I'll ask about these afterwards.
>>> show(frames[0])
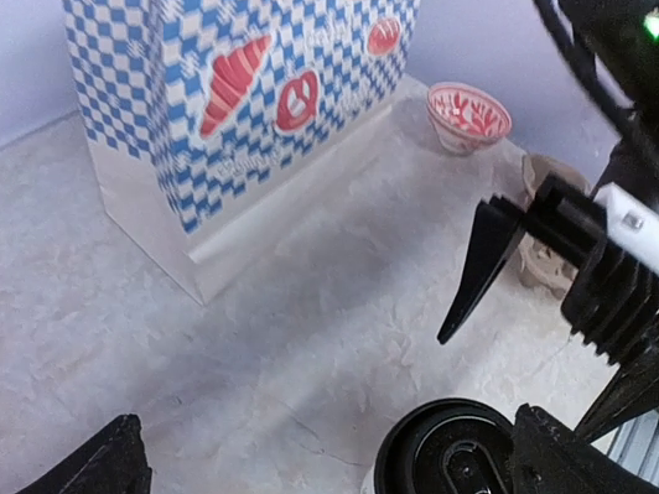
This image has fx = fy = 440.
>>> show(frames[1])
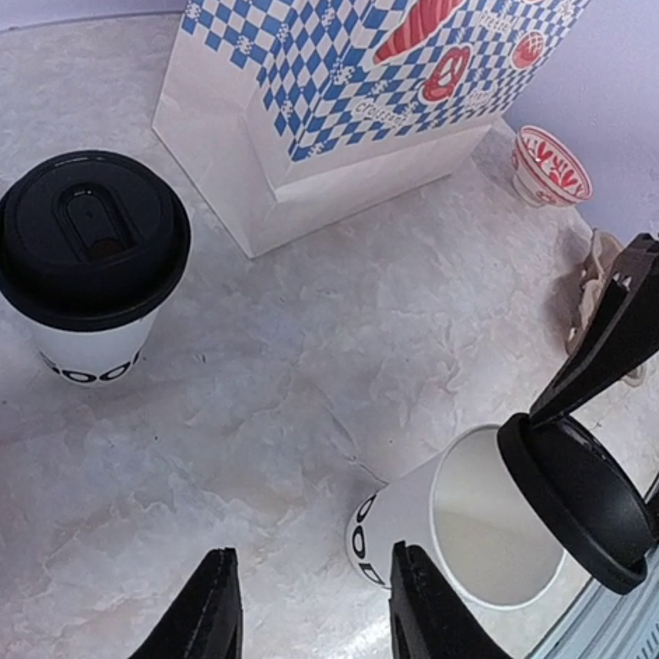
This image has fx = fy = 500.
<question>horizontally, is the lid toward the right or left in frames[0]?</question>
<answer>right</answer>
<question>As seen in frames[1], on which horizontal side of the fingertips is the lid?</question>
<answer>left</answer>
